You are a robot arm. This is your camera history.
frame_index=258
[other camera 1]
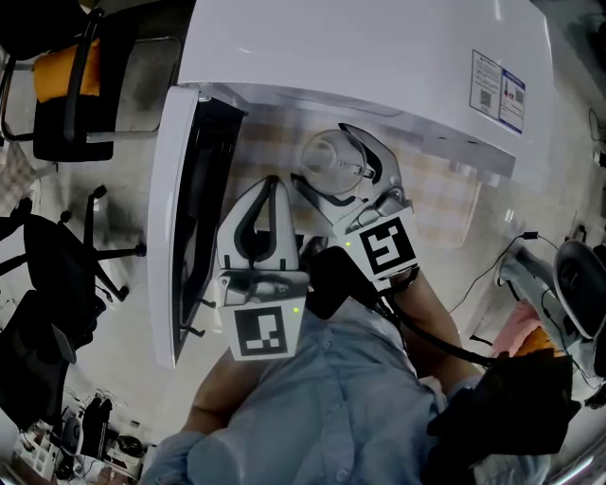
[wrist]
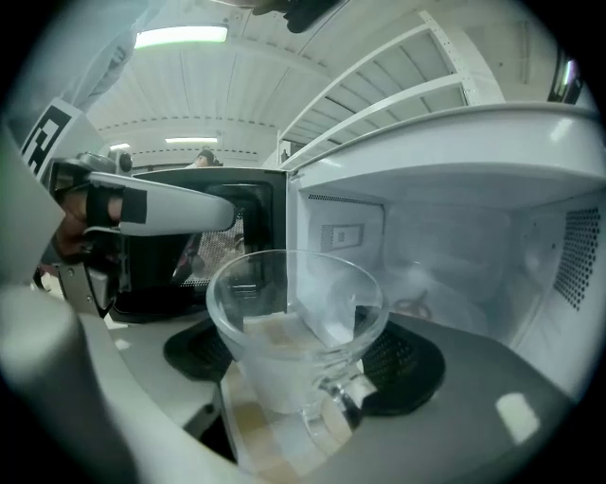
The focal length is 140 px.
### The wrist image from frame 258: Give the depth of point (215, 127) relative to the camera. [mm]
2442 millimeters

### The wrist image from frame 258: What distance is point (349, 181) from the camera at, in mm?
132 millimeters

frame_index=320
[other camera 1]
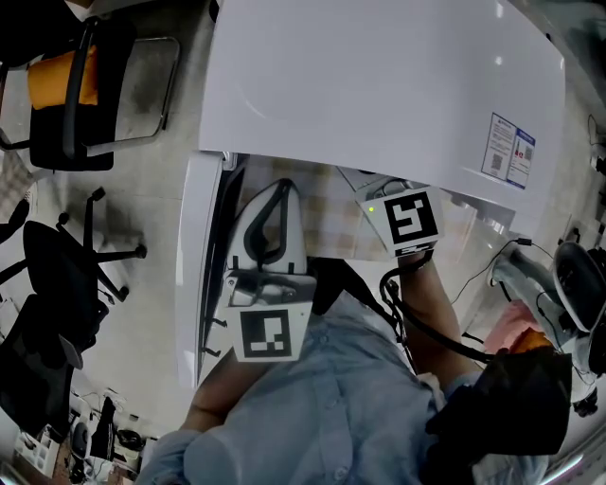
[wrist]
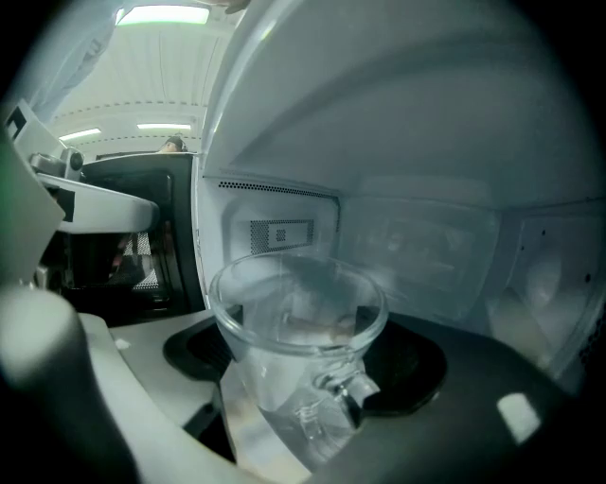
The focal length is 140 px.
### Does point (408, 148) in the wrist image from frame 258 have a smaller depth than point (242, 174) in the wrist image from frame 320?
yes

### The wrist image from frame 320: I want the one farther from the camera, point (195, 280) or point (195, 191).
point (195, 280)

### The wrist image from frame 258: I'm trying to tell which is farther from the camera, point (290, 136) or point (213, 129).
point (213, 129)

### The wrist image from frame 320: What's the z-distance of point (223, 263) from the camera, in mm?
166 millimeters

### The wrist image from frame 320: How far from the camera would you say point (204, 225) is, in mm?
143 millimeters

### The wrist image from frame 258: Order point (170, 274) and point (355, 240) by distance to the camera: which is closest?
point (170, 274)

